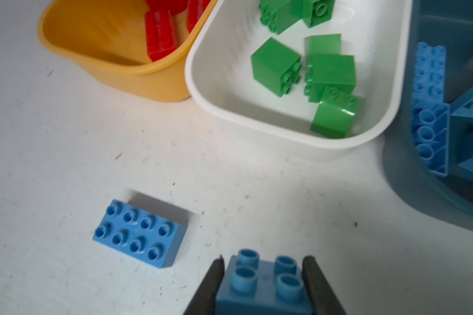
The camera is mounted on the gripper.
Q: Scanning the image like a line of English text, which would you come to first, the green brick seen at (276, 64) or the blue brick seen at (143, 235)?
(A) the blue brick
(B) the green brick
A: A
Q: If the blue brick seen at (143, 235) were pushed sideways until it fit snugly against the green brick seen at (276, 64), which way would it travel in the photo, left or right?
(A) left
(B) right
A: B
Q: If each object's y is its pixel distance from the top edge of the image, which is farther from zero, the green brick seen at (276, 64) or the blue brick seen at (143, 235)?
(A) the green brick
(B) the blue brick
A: B
